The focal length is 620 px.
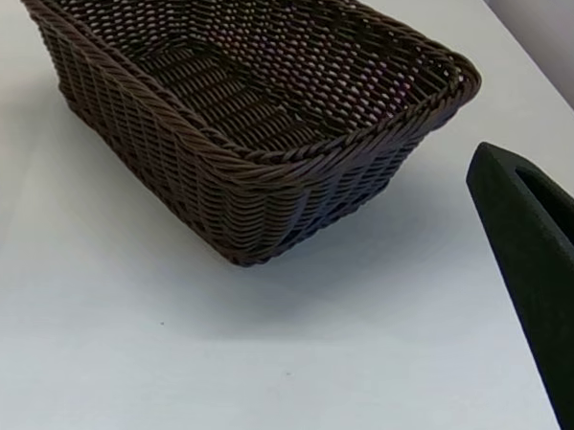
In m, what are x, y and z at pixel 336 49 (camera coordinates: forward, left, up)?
(0.470, -0.035, 0.124)

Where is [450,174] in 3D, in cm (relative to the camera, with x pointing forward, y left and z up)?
(47.3, -11.4, 3.0)

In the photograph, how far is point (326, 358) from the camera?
0.331m

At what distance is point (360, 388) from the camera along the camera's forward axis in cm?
32.1

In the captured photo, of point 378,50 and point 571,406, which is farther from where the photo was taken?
point 378,50

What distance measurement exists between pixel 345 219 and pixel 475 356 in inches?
4.63

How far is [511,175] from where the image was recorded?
0.387 ft

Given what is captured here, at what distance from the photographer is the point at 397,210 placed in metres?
0.434

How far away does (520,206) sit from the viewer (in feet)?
0.374

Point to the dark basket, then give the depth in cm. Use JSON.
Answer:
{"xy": [243, 93], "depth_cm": 51.5}

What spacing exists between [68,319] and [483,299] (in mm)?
234

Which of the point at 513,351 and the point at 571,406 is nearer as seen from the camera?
the point at 571,406

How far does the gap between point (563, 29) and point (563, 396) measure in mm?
624

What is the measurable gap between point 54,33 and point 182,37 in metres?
0.174

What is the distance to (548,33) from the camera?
67.2cm

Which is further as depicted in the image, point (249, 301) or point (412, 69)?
point (412, 69)

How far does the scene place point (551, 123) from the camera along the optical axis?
1.800ft

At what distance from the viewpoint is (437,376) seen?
1.093 ft
